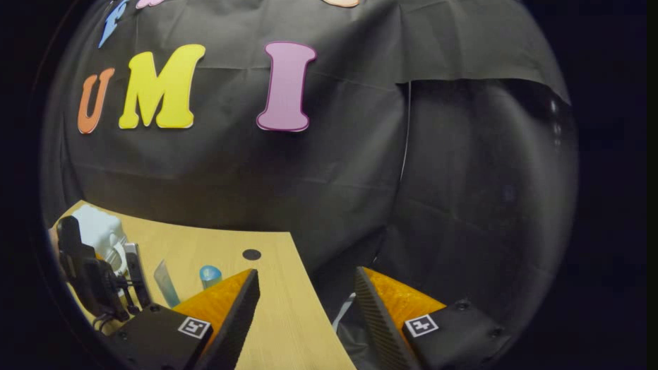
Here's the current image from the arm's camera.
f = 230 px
- the spot at (333,230) vs the spot at (142,168) farther: The spot at (333,230)
- farther from camera (the spot at (381,219) vs the spot at (347,137)): The spot at (381,219)
- the spot at (123,151) depth value: 56.2 cm
- spatial distance the spot at (123,151) to the spot at (333,230): 87.8 cm
- distance from camera to the spot at (159,192): 64.8 cm
- Euclidean distance the spot at (159,192) to the spot at (381,219): 88.4 cm
